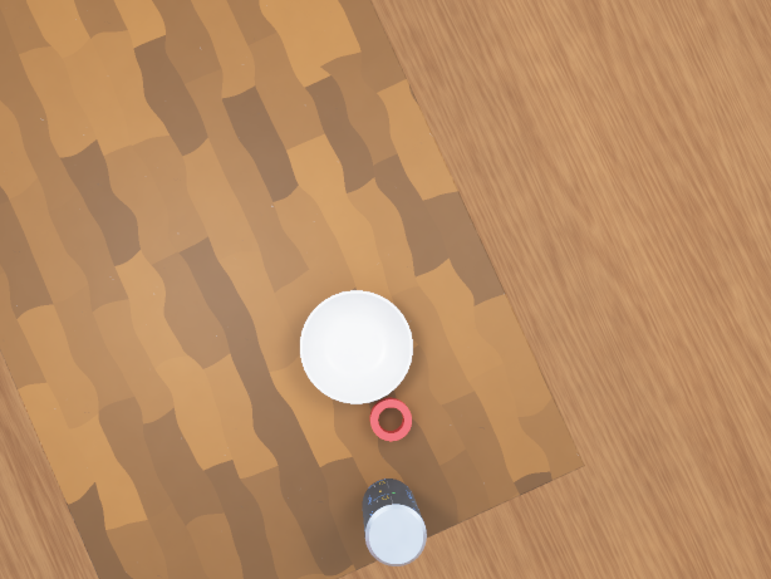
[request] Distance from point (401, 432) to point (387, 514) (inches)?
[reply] 5.0 in.
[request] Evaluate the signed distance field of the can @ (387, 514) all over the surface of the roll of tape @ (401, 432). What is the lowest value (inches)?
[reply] 1.9 in.
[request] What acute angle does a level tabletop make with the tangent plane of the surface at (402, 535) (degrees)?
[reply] 0°.
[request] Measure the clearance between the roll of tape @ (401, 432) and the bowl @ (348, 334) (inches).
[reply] 0.5 in.
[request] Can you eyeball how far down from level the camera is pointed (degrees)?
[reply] 85°.
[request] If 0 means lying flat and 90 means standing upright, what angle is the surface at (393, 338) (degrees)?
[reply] 41°.
